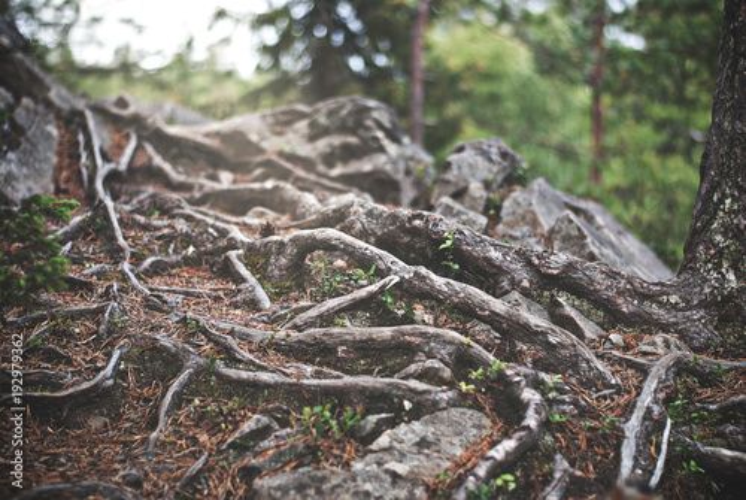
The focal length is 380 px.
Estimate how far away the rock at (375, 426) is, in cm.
299.6
